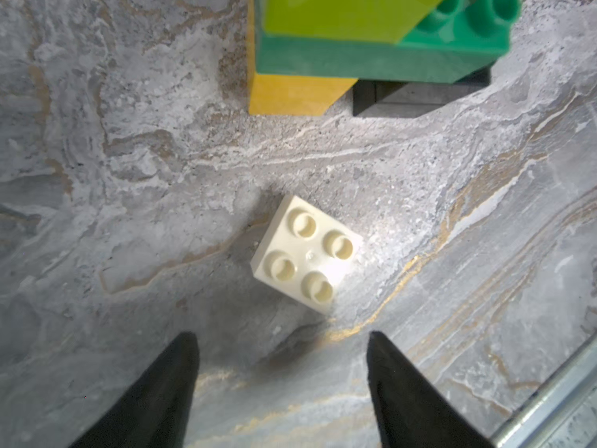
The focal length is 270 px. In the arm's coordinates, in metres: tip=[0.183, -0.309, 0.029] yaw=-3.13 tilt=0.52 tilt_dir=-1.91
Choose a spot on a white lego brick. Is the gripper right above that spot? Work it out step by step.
White lego brick: pixel (302, 259)
Where the gripper would land: (274, 323)
Gap right in the picture ≈ 0.007 m
Gap up in the picture ≈ 0.030 m
Picture right, in the arm's axes = (cos(yaw), sin(yaw)) = (cos(-3.13), sin(-3.13)) = (-1.000, -0.012)
Picture up, in the arm's axes = (-sin(yaw), cos(yaw)) = (0.012, -1.000)
Move = gap right × picture right + gap up × picture up = 0.007 × (-1.000, -0.012) + 0.030 × (0.012, -1.000) = (-0.007, -0.030) m
New position = tip + move = (0.183, -0.309) + (-0.007, -0.030) = (0.176, -0.339) m
Length of the move = √((-0.007)² + (-0.030)²) = 0.031 m
Lined up (within 0.02 m)? 0.031 ≥ 0.02, so no
